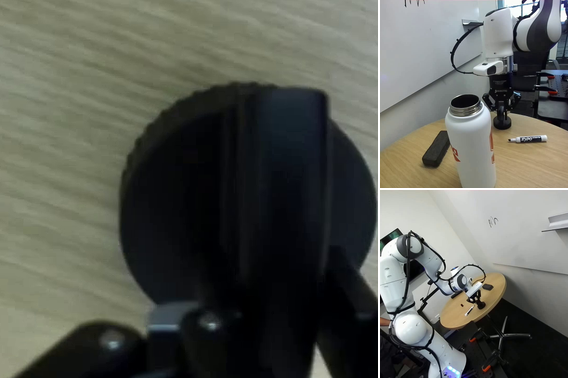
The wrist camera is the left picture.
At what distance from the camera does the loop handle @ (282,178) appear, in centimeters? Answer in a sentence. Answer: The loop handle @ (282,178) has a depth from the camera of 13.7 centimeters.
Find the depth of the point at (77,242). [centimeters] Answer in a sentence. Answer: Measured from the camera, the point at (77,242) is 19.9 centimeters away.
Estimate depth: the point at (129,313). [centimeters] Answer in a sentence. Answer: From the lens, the point at (129,313) is about 21.0 centimeters away.
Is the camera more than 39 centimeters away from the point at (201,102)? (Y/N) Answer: N
